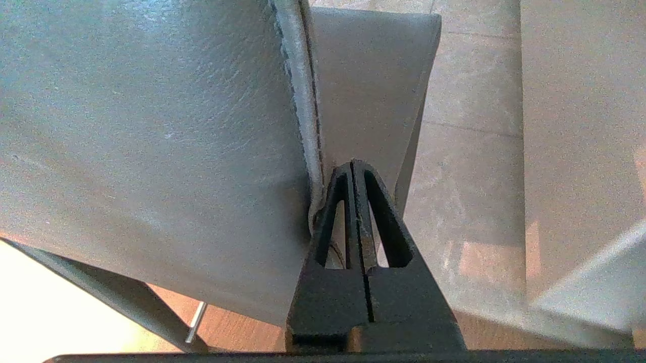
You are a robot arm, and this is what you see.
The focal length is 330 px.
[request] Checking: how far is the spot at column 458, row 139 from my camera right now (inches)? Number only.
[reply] 41.2
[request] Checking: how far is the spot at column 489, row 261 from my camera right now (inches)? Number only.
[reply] 32.1
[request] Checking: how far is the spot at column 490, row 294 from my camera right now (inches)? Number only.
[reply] 30.1
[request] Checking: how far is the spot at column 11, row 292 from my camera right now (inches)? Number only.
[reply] 34.4
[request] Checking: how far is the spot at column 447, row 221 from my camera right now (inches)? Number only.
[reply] 35.3
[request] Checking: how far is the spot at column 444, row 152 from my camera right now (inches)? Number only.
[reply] 40.6
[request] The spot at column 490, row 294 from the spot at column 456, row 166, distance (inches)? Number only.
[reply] 15.5
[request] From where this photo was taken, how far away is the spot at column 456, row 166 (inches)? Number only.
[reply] 39.3
